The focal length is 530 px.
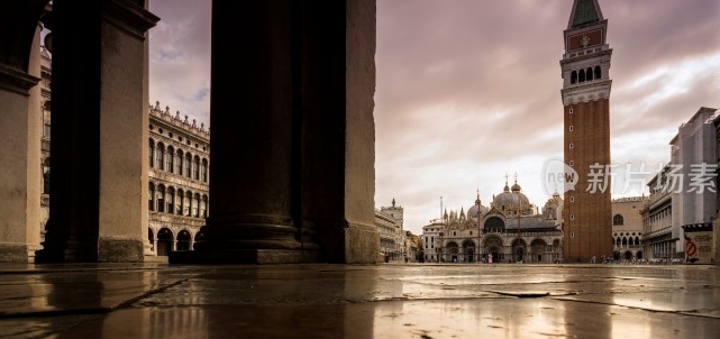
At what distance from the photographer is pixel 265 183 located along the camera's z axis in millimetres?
4948

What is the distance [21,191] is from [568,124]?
214 ft

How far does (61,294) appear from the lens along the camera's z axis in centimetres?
163

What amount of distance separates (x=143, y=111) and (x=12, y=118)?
12.6 feet

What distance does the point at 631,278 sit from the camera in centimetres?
307

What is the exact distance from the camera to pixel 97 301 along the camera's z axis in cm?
137

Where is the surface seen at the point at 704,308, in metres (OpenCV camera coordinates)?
(0.84, 0.34, 1.32)

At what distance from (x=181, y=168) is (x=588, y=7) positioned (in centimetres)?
6215

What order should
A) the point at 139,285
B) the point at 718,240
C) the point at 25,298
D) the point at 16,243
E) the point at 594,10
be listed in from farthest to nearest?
the point at 594,10
the point at 16,243
the point at 718,240
the point at 139,285
the point at 25,298

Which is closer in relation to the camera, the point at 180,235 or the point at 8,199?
the point at 8,199

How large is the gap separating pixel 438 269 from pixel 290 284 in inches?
115

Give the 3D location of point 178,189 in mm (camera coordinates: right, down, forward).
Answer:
(-12345, 1338, 35827)

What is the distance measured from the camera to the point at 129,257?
21.6ft

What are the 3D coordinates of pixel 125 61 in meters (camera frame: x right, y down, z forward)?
(-3.12, -1.44, 7.04)

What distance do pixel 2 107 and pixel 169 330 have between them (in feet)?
34.2

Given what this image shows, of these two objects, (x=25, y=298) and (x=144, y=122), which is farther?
(x=144, y=122)

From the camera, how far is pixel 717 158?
124 feet

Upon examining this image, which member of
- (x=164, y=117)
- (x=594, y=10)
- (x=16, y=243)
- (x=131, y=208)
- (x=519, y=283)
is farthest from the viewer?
(x=594, y=10)

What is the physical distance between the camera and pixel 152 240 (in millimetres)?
32512

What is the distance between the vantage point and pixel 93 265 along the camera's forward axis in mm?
5050

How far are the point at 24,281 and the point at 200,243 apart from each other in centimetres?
260

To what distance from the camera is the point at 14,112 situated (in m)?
9.44

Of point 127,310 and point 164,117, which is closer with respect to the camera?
point 127,310
